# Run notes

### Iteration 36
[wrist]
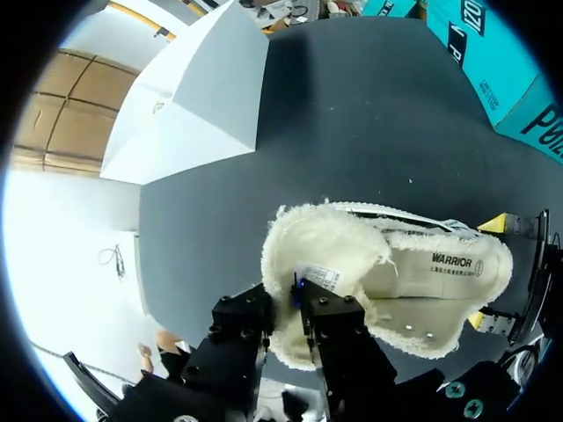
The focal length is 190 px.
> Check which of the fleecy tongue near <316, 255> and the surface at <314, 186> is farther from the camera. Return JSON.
{"answer": "surface at <314, 186>"}
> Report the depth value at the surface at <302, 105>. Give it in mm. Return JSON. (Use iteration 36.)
{"answer_mm": 221}
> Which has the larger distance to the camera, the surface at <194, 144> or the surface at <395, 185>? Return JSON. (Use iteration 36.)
{"answer": "surface at <194, 144>"}

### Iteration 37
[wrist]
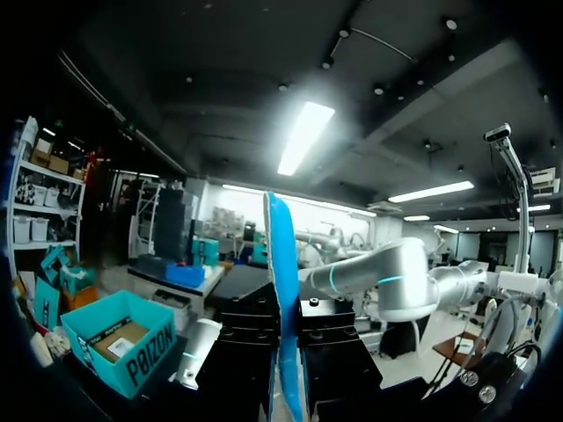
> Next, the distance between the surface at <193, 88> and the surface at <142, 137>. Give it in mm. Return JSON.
{"answer_mm": 1462}
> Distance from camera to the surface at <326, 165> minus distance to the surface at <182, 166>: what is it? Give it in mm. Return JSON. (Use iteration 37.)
{"answer_mm": -546}
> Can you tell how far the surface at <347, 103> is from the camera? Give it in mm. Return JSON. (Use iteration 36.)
{"answer_mm": 197}
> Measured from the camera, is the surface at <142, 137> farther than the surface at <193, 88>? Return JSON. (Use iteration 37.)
{"answer": true}
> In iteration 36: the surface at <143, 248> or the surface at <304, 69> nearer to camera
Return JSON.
{"answer": "surface at <304, 69>"}
